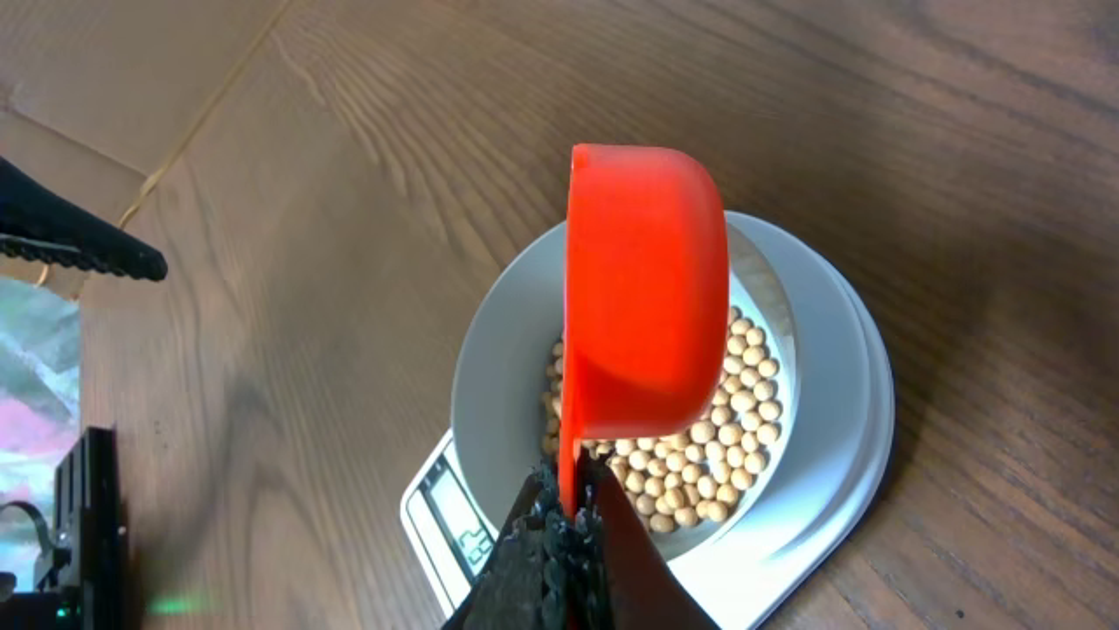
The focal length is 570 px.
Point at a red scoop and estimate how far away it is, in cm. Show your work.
Location: (647, 224)
Opposite edges: (565, 329), (724, 335)
Size in pixels = sqrt((724 - 565)**2 + (335 - 329)**2) = 159 px
True size ~ 2.6 cm
Depth = focal length * true size / size in pixels = 570 * 2.6 / 159 = 9.3 cm
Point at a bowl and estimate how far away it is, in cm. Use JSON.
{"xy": [514, 331], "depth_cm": 22.3}
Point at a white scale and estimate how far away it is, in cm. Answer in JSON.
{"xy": [740, 574], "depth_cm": 18.8}
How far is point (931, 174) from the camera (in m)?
0.225
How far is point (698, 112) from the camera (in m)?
0.301
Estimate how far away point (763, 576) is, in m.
0.185
